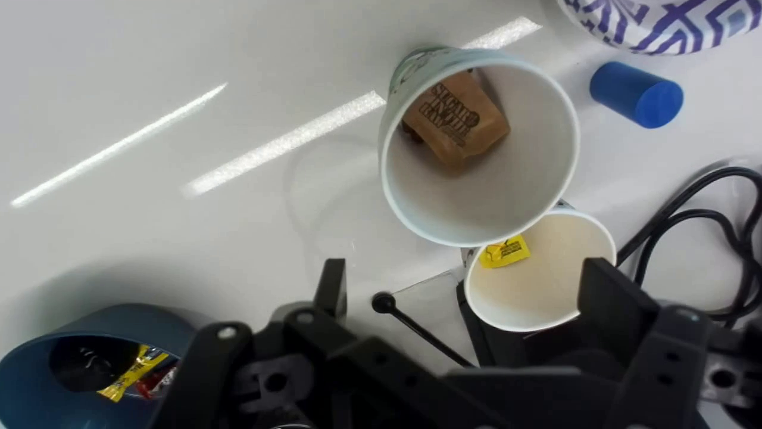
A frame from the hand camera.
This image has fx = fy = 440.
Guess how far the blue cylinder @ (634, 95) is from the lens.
265 millimetres

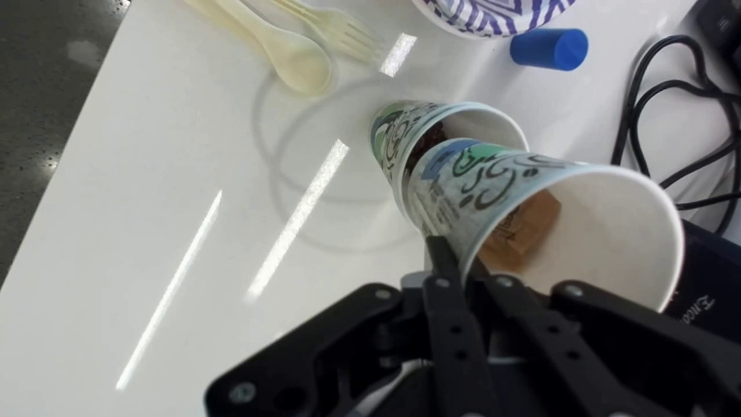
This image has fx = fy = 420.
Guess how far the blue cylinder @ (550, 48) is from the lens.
313 millimetres

